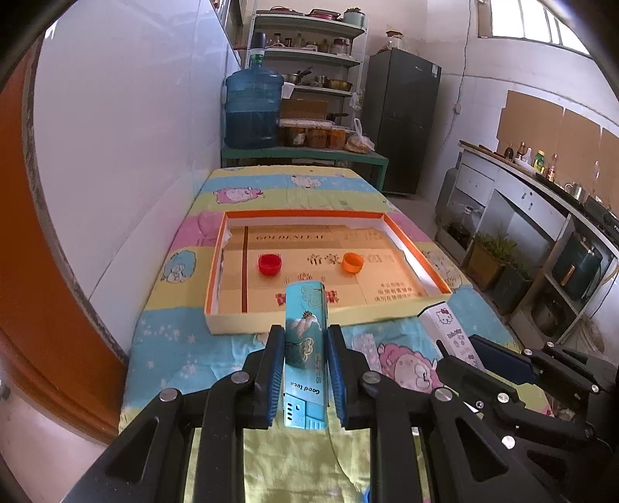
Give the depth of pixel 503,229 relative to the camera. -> 46 in
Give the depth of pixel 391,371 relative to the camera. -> 9 in
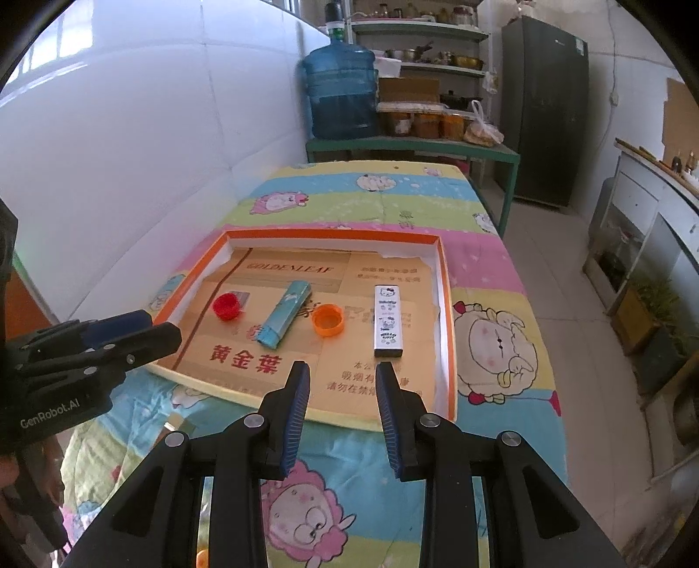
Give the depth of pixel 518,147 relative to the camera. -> 53 in
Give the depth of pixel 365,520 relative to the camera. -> 5 in
